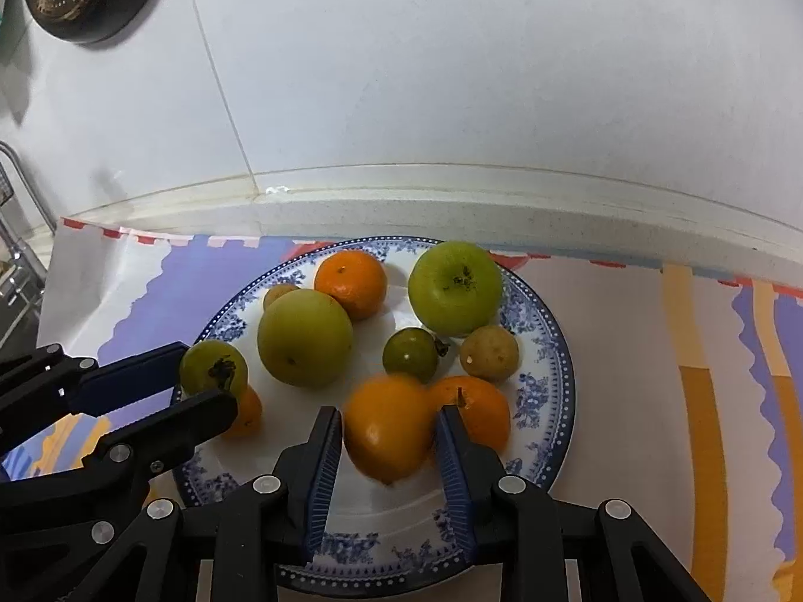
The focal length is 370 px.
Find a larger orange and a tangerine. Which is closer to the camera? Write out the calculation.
Larger orange: pixel (351, 277), depth ≈ 19.7 cm
Tangerine: pixel (483, 406), depth ≈ 13.3 cm
Compare the depths: 13.3 < 19.7
Answer: tangerine
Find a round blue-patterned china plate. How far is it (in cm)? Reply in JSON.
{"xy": [387, 539], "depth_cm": 12.6}
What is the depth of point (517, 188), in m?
0.21
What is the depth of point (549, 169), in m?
0.20
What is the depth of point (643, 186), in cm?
17.9
